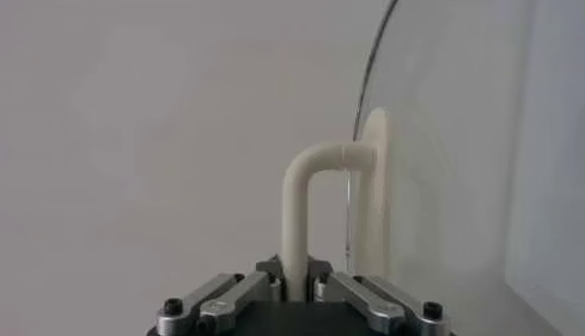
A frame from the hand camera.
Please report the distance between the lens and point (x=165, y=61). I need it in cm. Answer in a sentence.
The distance from the camera to point (x=165, y=61) is 59.2 centimeters.
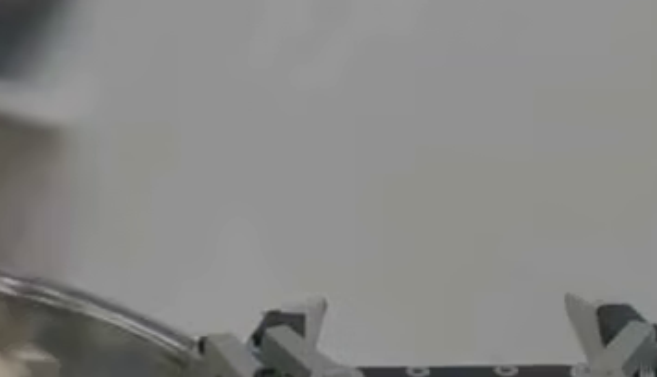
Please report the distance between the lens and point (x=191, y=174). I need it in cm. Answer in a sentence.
The distance from the camera to point (x=191, y=174) is 84.6 centimeters.
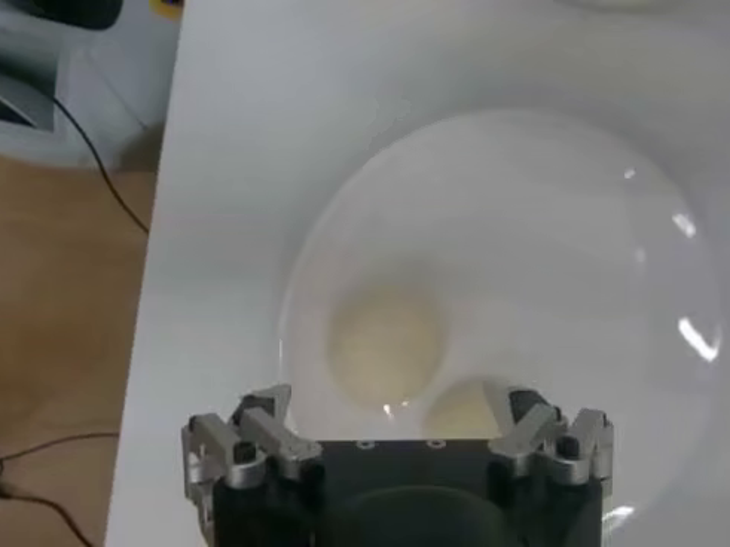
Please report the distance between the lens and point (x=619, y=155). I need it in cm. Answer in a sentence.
The distance from the camera to point (x=619, y=155) is 34.6 centimeters.
